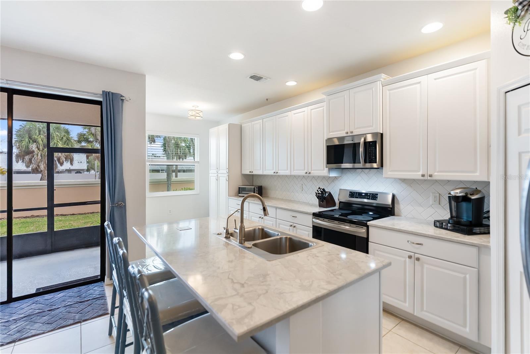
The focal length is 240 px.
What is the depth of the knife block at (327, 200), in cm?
356.1
